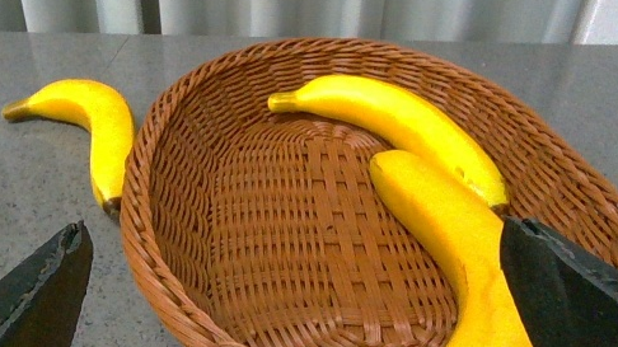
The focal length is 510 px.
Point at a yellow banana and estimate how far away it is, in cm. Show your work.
Pixel: (375, 106)
Opposite edges: (304, 85), (498, 169)
Span in pixels = √((498 - 304)² + (169 - 85)²) = 211 px
True span ≈ 15.8 cm
Distance from the camera = focal length × true span / span in pixels = 510 × 15.8 / 211 = 38.2 cm
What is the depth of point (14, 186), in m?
0.369
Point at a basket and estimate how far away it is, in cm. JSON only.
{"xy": [268, 256], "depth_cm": 29.5}
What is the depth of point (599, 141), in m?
0.427
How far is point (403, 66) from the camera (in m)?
0.415
